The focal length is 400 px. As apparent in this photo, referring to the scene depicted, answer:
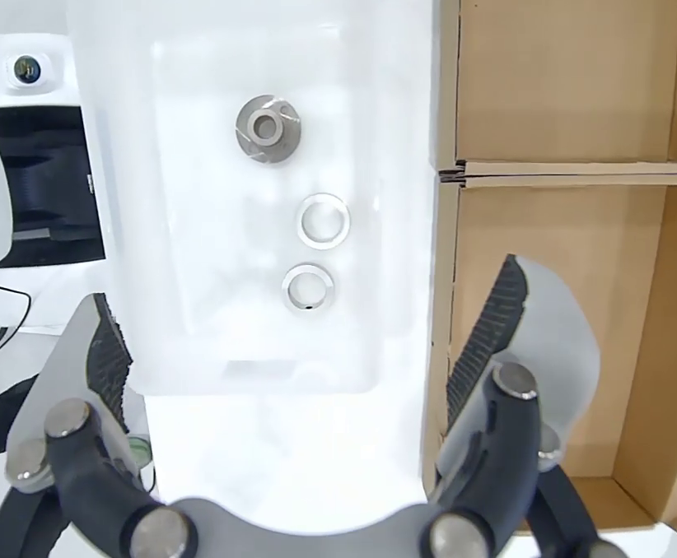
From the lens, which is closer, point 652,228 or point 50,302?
point 652,228

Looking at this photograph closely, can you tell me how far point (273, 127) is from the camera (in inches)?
12.81

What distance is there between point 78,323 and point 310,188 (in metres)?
0.270

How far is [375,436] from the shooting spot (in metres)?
0.418

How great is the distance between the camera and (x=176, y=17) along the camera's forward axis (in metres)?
0.314

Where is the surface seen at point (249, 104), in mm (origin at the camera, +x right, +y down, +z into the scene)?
(-77, -148, 327)

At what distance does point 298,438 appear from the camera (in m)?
0.420

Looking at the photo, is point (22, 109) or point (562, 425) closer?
point (562, 425)

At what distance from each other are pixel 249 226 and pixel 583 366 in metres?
0.312

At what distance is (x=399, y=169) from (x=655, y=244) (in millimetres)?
248

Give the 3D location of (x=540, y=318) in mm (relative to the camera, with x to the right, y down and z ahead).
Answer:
(47, 9, 94)

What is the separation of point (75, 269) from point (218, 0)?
644mm

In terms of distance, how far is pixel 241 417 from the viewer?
0.414 m

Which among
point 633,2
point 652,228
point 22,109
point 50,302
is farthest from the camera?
point 50,302

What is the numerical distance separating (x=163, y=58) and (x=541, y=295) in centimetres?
35.6

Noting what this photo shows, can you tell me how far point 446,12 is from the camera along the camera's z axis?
11.35 inches

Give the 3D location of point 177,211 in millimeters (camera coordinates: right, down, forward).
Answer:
(-151, -62, 356)

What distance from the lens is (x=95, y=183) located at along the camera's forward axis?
0.261 metres

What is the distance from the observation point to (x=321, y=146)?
1.123 ft

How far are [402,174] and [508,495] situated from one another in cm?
31.0

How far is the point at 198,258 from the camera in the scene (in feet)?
1.206

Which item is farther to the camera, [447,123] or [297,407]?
[297,407]

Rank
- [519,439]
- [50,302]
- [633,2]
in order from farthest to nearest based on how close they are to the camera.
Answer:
[50,302] → [633,2] → [519,439]
